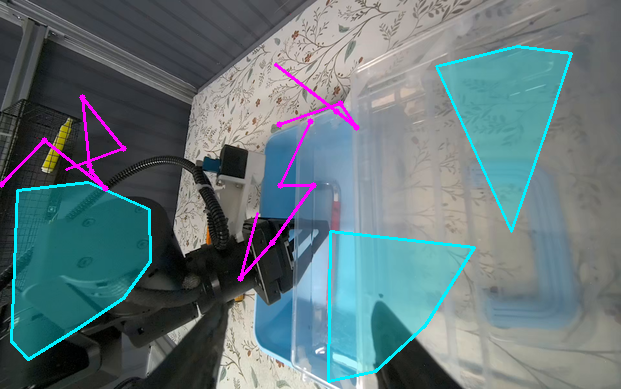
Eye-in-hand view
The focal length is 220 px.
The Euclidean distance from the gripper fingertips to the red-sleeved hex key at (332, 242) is 8.2 inches.
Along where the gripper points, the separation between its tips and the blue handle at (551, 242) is 2.9 inches.
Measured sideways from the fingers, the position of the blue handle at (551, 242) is 8.0 inches to the right.
